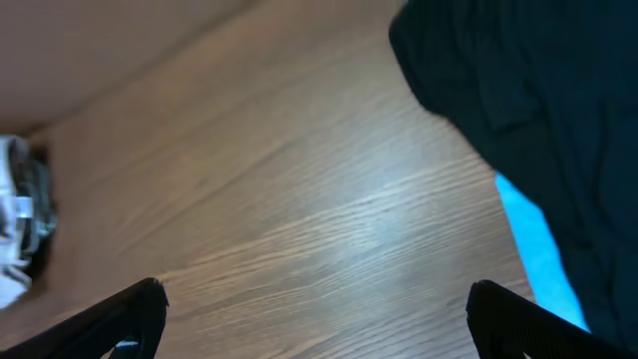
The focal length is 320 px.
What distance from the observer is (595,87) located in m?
0.362

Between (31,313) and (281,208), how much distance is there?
1.802 ft

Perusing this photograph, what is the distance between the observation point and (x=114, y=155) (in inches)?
23.80

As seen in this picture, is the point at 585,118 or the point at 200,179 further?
the point at 200,179

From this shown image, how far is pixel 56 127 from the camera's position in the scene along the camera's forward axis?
66.1 centimetres

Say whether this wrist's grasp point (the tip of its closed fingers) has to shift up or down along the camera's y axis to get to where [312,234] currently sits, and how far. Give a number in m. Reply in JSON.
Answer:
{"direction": "down", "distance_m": 0.048}

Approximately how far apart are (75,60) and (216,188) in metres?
0.319

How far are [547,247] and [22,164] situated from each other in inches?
33.75

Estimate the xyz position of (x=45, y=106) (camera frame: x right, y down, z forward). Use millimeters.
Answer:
(-518, -138, 612)

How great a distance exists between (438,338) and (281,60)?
0.462 m

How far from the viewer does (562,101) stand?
37.1cm

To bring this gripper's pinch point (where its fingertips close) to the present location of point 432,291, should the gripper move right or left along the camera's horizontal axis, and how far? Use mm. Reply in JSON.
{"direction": "right", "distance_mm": 150}

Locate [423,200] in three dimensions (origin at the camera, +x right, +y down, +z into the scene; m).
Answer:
(0.143, 0.030, 0.433)

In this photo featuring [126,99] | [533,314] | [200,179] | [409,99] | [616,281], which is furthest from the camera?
[126,99]

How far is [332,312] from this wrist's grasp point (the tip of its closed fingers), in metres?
0.386

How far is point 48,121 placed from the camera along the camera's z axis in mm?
658

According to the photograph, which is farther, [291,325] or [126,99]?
[126,99]

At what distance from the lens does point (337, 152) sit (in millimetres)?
477

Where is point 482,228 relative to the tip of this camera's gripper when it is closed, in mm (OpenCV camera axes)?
(211, 29, 312)

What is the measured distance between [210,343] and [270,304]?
0.119m

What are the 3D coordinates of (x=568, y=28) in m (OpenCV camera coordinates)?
(0.298, -0.177, 0.378)

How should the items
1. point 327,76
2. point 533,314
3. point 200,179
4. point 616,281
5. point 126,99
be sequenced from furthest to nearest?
point 126,99
point 200,179
point 327,76
point 616,281
point 533,314

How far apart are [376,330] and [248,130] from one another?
13.89 inches

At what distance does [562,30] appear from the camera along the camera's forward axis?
379 mm

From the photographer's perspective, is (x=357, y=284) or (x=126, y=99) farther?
(x=126, y=99)

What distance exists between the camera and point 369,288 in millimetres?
438

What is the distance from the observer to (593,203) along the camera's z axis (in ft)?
1.169
